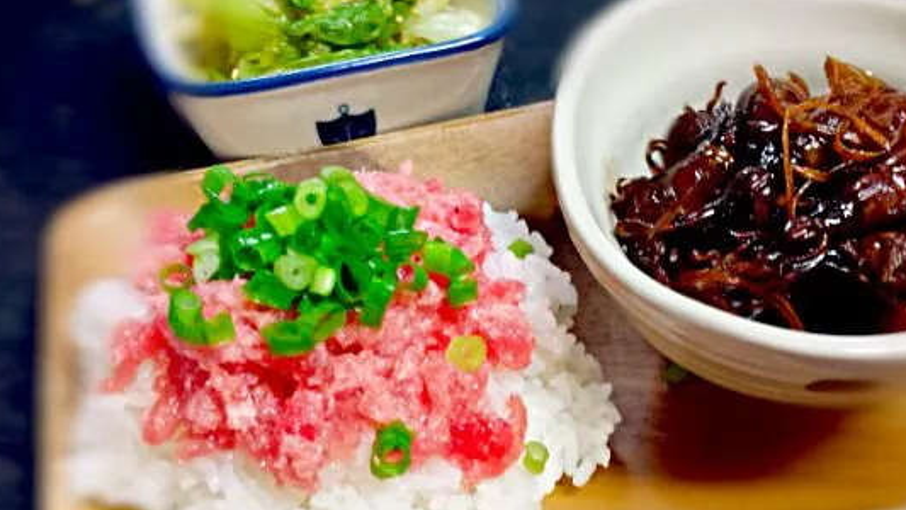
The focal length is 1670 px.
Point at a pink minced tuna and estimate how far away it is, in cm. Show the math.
Pixel: (339, 368)
Edges: (107, 385), (532, 347)
Size in pixels = √((532 - 107)² + (385 - 347)²) = 427 px
True size ≈ 9.0 cm
Depth = focal length · true size / size in pixels = 1670 · 9.0 / 427 = 35.2 cm
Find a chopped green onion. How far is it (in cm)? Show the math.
Pixel: (308, 259)
Edges: (162, 272), (471, 262)
Size in pixels = √((471 - 162)² + (272 - 262)²) = 309 px
True size ≈ 6.6 cm
Depth = focal length · true size / size in pixels = 1670 · 6.6 / 309 = 35.7 cm
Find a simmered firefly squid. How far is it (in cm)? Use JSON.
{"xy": [818, 204], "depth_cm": 35.1}
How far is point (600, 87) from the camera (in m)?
0.387
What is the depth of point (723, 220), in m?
0.358
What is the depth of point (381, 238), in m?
0.355
